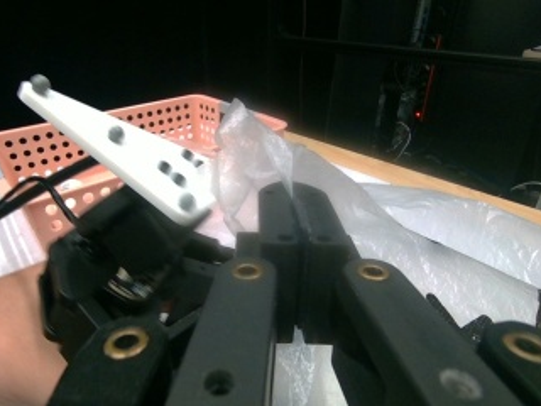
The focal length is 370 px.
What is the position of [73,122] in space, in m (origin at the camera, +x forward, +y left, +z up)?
(0.138, 0.075, 0.031)

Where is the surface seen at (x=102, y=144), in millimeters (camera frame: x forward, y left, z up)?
(140, 65, 23)

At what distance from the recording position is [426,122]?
6.159 ft

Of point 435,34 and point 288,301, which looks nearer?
point 288,301

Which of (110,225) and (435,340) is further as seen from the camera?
(110,225)

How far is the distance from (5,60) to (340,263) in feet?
3.43

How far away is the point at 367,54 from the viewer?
3.792 ft

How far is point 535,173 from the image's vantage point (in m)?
1.48

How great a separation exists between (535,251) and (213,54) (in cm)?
120.0

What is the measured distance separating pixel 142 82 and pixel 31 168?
76.3 cm

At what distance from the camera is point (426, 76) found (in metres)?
1.83

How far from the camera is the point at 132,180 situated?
14.1cm

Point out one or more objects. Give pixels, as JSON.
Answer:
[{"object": "plastic bag", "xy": [247, 153]}]

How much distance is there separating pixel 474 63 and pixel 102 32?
0.99m

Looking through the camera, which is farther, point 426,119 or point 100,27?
point 426,119

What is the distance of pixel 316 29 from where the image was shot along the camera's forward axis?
1.49 metres

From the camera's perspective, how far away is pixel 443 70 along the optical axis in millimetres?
1743

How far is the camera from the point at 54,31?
35.40 inches
